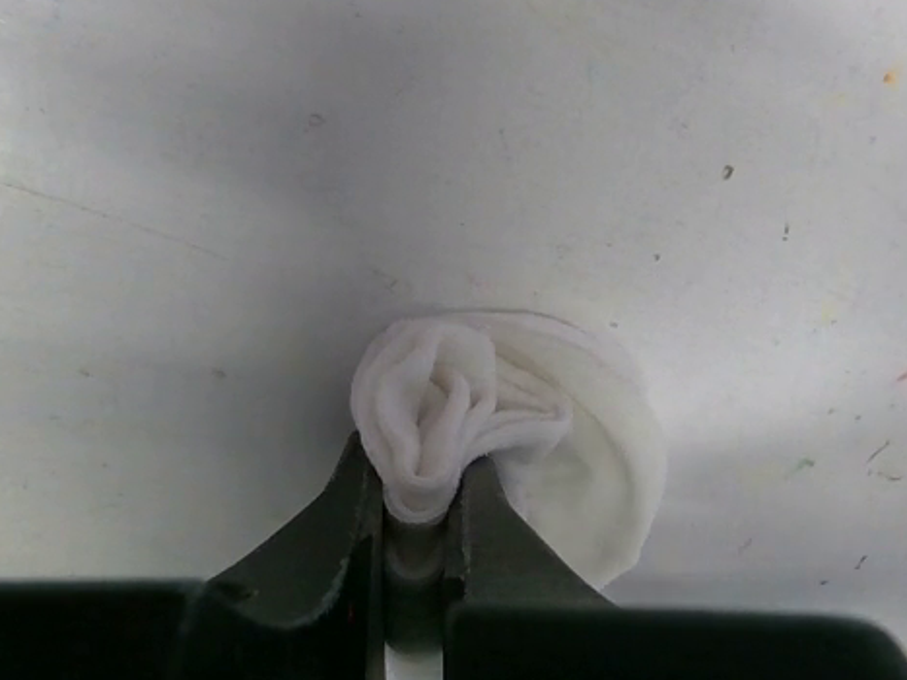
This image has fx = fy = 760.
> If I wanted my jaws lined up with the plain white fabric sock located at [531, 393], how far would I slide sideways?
right 2.0 centimeters
